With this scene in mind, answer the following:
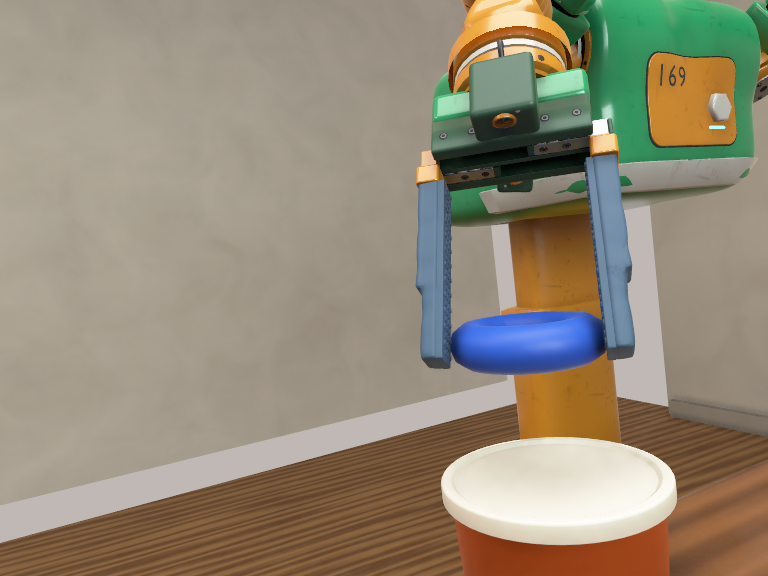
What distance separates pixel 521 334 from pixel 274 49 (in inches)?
134.11

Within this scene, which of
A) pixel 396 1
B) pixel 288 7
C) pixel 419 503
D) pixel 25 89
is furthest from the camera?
pixel 396 1

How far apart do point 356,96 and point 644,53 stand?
10.311ft

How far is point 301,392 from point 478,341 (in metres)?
3.192

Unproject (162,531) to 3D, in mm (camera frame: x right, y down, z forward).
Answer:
(-833, 915, 2217)

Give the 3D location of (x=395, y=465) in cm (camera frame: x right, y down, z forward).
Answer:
(5.1, 79.2, 263.1)

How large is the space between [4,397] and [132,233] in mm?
950

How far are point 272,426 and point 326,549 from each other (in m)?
1.426

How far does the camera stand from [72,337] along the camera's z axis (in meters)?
2.845

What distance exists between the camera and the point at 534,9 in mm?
326

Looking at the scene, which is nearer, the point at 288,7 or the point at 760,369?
the point at 760,369

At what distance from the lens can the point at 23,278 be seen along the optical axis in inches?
108.51

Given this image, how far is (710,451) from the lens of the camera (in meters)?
2.373

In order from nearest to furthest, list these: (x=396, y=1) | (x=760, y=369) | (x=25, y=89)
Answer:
(x=760, y=369) → (x=25, y=89) → (x=396, y=1)

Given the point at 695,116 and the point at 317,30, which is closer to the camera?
the point at 695,116

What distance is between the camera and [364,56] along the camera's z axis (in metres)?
3.556

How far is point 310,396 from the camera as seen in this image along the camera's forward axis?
3386 mm

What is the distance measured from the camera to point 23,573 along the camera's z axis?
2008 millimetres

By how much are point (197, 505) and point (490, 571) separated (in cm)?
244.8

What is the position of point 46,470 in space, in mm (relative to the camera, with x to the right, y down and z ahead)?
(-1598, 864, 2792)

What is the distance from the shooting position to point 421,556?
1813 millimetres

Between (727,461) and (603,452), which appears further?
(727,461)

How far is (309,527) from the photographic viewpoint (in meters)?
2.106
